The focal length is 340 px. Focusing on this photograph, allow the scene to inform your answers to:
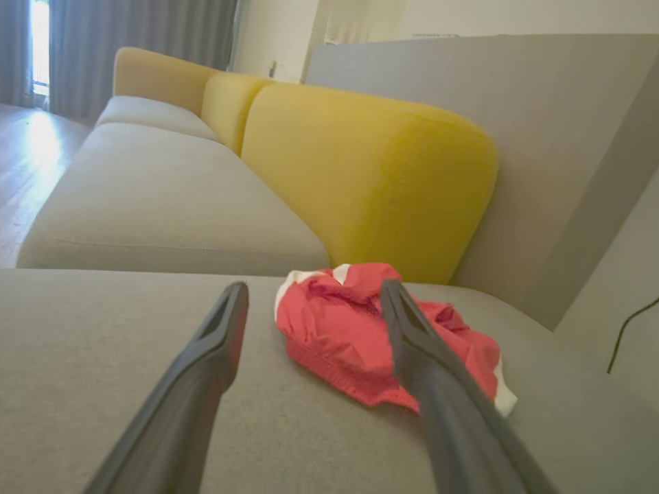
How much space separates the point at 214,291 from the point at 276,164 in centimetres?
83.7

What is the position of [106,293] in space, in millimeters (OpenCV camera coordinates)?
(-238, 49, 340)

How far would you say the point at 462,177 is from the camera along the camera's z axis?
2.382 ft

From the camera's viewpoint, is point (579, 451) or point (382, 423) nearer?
point (382, 423)

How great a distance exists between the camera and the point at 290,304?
345mm

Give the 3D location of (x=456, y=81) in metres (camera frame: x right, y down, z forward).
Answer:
(0.350, -0.459, 0.956)

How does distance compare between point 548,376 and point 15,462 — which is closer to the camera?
point 15,462

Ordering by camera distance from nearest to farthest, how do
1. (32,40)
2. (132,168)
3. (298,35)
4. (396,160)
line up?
(396,160) < (132,168) < (298,35) < (32,40)

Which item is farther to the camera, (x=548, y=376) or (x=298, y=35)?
(x=298, y=35)

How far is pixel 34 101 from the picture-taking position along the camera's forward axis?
271.7 centimetres

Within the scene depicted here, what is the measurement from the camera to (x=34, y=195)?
132.6cm

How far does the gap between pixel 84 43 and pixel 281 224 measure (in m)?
3.279

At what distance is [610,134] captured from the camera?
639 millimetres

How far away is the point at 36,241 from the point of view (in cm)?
48.8

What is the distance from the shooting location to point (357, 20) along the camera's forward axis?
1.773 meters

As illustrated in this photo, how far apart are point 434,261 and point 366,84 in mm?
847

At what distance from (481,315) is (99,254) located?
2.054ft

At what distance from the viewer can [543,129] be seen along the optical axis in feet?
2.440

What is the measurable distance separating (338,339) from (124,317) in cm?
20.7

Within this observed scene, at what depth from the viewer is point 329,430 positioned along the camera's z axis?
0.850 feet

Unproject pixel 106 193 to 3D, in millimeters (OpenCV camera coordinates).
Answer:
(-426, -103, 619)

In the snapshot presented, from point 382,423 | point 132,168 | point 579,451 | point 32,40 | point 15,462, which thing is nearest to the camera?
point 15,462

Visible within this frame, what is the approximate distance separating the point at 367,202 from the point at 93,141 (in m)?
0.862
